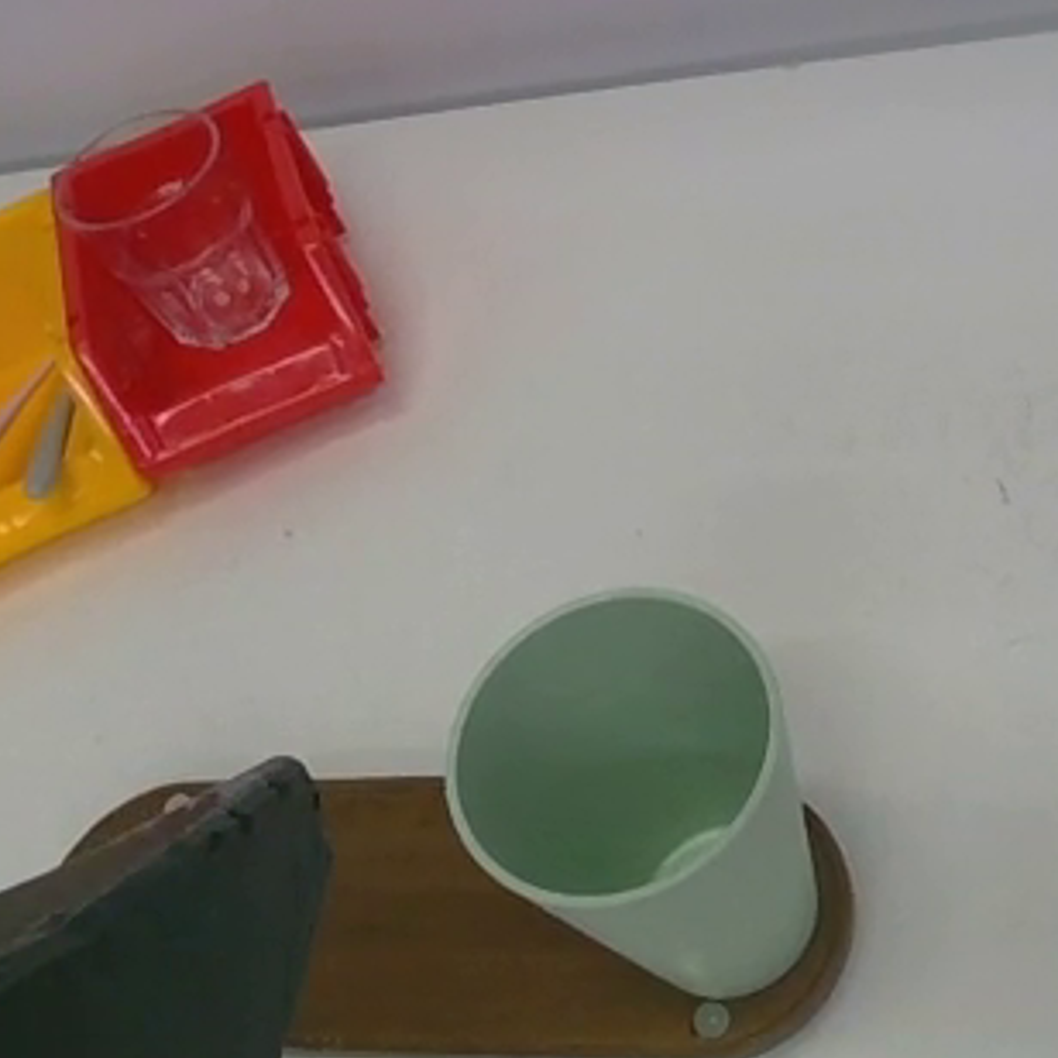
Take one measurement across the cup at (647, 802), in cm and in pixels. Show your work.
Physical size ~ 8.4 cm
Endpoints: (575, 924), (745, 638)
Size in pixels = sqrt((745 - 575)**2 + (924 - 638)**2) = 333 px
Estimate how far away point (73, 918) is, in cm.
9.6
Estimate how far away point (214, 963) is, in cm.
11.7
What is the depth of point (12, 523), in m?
0.601
